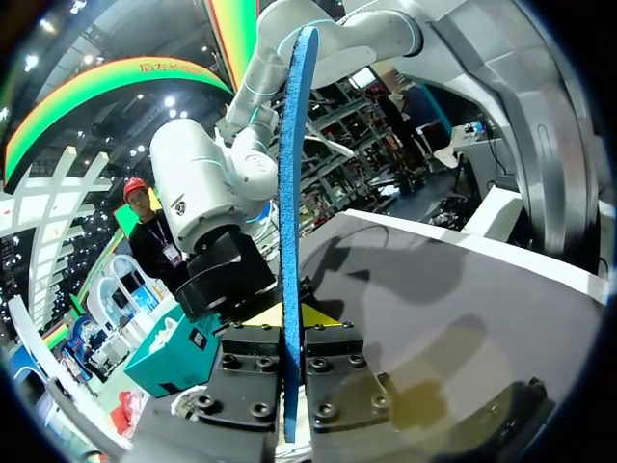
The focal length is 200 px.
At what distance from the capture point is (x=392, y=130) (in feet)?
7.912

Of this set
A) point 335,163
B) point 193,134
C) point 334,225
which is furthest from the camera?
point 335,163

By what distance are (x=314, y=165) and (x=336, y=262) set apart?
1850 millimetres

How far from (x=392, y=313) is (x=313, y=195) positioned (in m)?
2.156

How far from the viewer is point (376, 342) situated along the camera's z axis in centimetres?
25.1

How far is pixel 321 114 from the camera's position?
2092mm

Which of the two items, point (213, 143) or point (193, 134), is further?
point (213, 143)

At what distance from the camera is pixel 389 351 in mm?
222

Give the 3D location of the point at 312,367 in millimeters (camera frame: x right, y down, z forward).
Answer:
(4, 50, 63)

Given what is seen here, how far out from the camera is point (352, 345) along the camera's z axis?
72 millimetres

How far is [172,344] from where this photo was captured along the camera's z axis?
348mm

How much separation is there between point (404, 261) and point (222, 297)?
1.169 ft

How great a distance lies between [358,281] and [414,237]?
0.540 ft

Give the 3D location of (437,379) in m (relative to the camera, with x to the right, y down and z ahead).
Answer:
(0.150, 0.165, 0.141)

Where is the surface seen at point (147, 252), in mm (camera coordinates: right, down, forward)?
(-1058, 148, 1103)

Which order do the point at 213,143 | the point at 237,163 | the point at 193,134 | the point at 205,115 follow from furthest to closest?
the point at 205,115 → the point at 237,163 → the point at 213,143 → the point at 193,134

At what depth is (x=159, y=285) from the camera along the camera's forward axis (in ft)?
16.480

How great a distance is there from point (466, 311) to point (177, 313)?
90.4 cm

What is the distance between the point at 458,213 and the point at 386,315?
1.520 metres

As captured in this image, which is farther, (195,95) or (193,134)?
(195,95)

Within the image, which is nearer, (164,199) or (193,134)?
(164,199)

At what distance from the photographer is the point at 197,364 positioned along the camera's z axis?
0.374m

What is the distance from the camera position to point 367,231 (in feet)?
2.010
